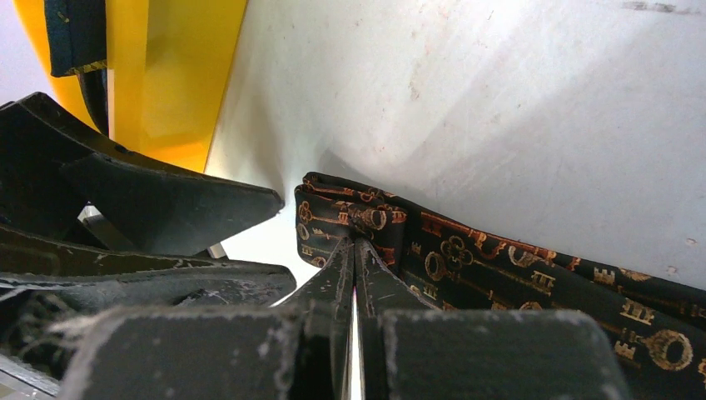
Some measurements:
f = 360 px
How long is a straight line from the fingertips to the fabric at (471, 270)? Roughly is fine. 5 cm
